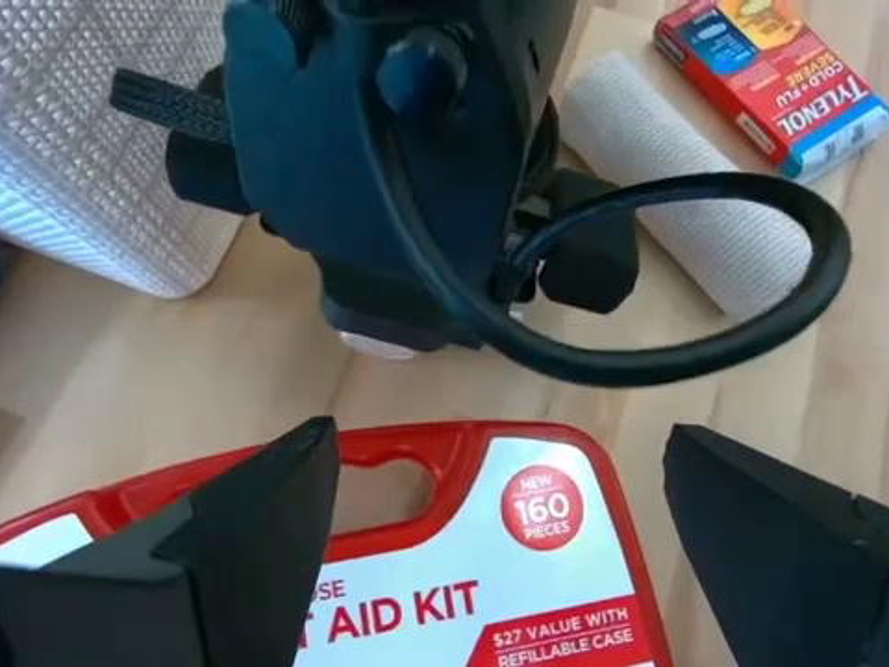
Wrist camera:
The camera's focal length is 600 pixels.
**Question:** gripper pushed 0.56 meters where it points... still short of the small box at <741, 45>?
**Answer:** no

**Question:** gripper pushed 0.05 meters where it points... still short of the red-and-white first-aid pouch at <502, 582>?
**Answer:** yes

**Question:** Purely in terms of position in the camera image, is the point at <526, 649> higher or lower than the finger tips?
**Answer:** lower

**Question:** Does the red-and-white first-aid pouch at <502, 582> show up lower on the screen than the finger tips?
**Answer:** yes

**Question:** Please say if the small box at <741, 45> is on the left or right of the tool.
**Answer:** right

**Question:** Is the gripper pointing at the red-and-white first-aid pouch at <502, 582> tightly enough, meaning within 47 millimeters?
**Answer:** no

